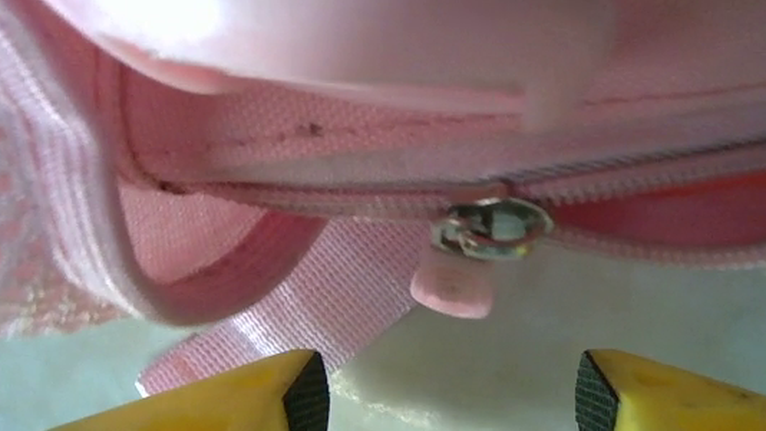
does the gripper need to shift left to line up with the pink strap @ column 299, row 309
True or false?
True

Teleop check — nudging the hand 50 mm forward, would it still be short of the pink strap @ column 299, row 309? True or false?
False

